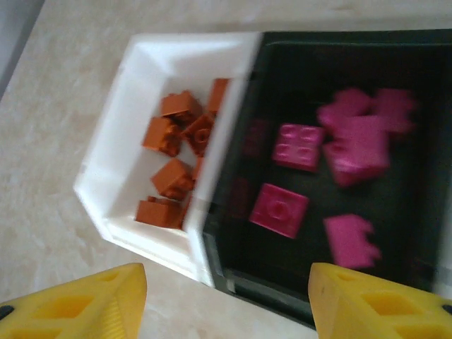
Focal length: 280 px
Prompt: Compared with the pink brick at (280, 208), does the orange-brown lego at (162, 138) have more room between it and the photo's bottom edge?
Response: yes

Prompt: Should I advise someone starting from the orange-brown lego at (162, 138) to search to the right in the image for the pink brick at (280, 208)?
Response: yes

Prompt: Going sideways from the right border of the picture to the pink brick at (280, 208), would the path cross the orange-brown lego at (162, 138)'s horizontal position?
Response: no

